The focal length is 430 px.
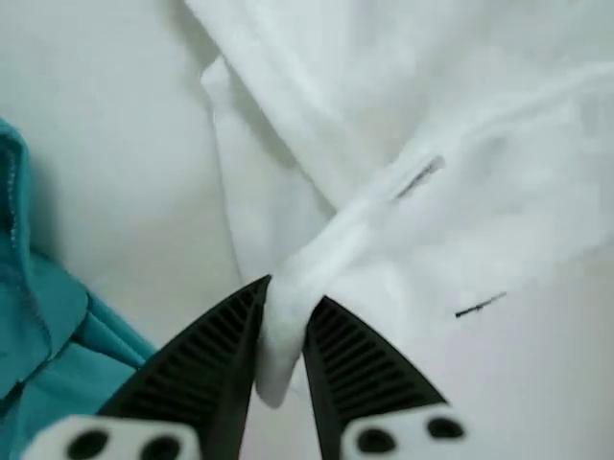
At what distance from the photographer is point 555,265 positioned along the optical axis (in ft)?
0.550

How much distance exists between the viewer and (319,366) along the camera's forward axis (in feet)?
0.325

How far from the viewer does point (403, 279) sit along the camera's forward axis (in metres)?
0.164

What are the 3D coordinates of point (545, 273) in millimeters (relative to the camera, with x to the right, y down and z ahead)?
(92, 17, 169)

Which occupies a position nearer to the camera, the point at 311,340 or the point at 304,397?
the point at 311,340

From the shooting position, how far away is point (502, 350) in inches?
7.12

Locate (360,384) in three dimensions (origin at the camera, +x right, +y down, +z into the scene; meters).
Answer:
(0.011, 0.033, 0.091)

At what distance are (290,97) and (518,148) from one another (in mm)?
81

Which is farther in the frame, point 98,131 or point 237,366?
point 98,131

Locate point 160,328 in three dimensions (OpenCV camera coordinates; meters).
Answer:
(-0.062, 0.042, 0.183)

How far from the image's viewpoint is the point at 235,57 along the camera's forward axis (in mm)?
144

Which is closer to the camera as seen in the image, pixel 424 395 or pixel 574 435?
pixel 424 395

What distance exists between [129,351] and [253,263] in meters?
0.066

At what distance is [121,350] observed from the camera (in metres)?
0.180

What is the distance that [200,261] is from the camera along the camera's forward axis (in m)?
0.172

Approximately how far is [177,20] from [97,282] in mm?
105

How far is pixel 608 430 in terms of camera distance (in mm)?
193

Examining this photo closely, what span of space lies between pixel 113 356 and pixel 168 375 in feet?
0.344

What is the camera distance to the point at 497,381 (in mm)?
186

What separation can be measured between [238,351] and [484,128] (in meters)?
0.109

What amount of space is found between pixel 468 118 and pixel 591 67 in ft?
0.144

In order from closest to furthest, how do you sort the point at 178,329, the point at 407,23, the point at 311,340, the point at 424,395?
the point at 424,395 → the point at 311,340 → the point at 407,23 → the point at 178,329

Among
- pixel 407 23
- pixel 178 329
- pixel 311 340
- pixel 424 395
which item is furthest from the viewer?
pixel 178 329
